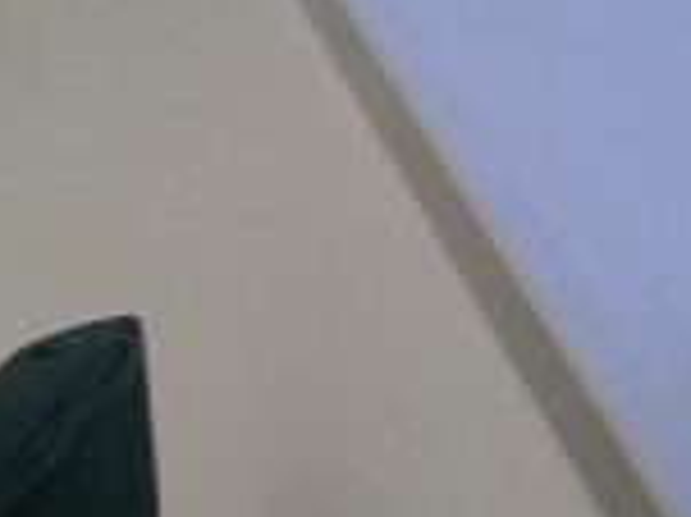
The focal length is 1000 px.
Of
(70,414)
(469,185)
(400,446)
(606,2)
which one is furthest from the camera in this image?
(606,2)

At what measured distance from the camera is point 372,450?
0.645 ft

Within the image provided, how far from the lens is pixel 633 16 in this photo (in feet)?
0.932

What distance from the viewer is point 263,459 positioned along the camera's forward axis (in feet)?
0.640

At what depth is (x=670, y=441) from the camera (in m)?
0.202

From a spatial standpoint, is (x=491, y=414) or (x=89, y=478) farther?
(x=491, y=414)

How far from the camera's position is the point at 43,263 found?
0.221 meters

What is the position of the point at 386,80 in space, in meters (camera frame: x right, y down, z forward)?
(0.010, -0.043, 0.242)

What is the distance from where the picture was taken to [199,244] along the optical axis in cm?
22.6

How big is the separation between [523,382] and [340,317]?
41 millimetres

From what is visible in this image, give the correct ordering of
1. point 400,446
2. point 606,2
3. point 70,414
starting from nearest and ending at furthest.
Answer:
point 70,414
point 400,446
point 606,2

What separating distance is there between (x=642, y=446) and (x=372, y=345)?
6.0 centimetres

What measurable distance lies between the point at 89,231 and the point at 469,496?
102 mm

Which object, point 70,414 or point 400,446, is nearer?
point 70,414

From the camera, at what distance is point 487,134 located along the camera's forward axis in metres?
0.253

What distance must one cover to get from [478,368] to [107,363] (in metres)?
0.131

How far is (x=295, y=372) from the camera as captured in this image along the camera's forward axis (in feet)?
0.679

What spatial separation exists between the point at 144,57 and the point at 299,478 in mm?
123

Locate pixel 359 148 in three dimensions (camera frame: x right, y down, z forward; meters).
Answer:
(0.004, -0.026, 0.245)

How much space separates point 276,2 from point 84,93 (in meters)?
0.059

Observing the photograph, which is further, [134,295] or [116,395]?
[134,295]

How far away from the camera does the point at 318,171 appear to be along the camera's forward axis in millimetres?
240

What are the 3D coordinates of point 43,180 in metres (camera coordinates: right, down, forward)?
(-0.068, -0.017, 0.235)
